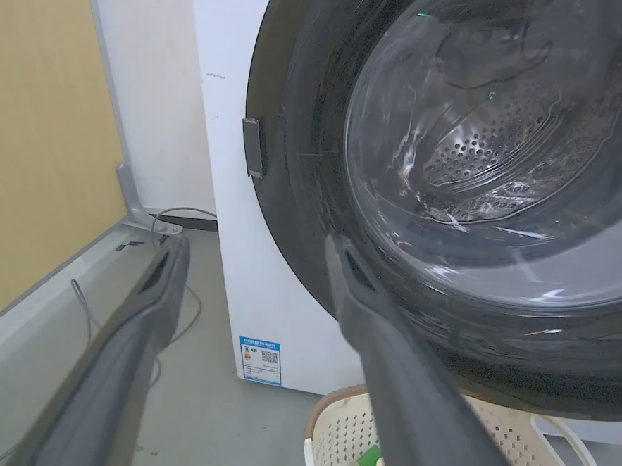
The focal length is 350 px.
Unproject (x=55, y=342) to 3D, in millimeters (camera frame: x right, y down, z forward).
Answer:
(-582, 253, 713)

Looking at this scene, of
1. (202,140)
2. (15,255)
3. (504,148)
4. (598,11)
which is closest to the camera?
(598,11)

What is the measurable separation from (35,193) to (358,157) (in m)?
0.759

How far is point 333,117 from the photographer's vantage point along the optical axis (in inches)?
14.29

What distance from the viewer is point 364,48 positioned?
0.326 meters

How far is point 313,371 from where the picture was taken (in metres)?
0.572

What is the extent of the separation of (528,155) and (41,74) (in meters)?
0.916

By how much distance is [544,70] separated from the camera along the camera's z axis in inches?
13.61

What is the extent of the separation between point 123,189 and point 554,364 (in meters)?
1.081

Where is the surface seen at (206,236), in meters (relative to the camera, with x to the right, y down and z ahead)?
(-0.348, 0.012, 1.106)

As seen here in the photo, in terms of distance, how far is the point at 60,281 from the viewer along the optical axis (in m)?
0.838

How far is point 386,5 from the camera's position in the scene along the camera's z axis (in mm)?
302

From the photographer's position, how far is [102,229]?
0.955 m

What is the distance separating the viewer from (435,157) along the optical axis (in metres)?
0.407

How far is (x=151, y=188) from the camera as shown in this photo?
107.0 cm

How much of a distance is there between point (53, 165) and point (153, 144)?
29.3cm

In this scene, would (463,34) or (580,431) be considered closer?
(463,34)

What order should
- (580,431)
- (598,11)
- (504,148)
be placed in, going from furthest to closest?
1. (580,431)
2. (504,148)
3. (598,11)

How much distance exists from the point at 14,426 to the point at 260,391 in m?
0.453

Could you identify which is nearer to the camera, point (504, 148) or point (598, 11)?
point (598, 11)

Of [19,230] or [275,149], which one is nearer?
[275,149]

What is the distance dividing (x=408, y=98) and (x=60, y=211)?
853mm

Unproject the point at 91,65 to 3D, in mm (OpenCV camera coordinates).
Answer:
(-565, -435, 802)
